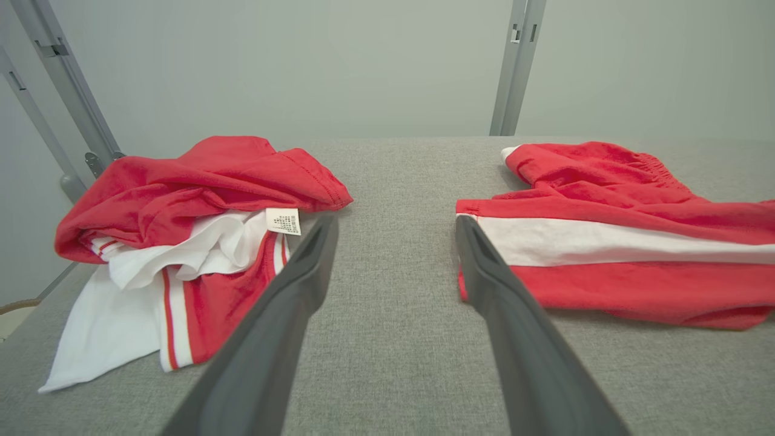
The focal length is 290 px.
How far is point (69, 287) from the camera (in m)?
0.23
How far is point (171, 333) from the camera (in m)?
0.18
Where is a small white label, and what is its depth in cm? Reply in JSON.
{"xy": [281, 217], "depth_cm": 24.7}
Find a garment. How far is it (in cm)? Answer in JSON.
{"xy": [620, 246], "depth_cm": 19.8}
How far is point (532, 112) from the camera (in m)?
0.75
